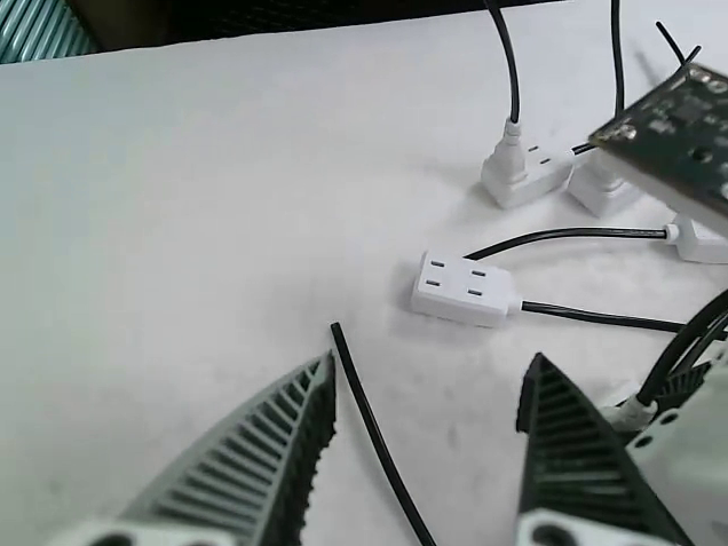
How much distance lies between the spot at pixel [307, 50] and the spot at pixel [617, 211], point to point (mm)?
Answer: About 217 millimeters.
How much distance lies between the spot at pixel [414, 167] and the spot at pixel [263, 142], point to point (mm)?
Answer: About 92 millimeters.
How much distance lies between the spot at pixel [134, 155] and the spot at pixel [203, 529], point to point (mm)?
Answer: About 286 millimeters.
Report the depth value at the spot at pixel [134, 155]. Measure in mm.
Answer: About 314 millimeters.
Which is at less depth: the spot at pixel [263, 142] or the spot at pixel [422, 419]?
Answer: The spot at pixel [422, 419].
